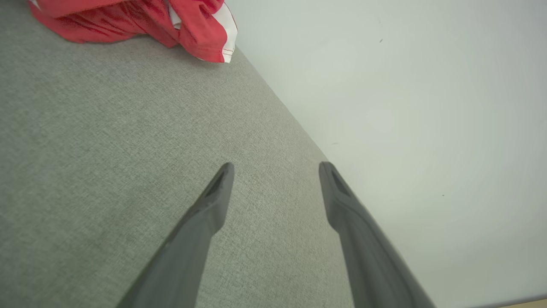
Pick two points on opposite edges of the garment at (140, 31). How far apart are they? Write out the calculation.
Real span ≈ 19.6 cm
Opposite edges: (54, 31), (237, 31)
Span in the image = 237 - 54 = 183 px
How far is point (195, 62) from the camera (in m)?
0.27
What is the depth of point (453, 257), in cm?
85.4
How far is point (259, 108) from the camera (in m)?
0.34
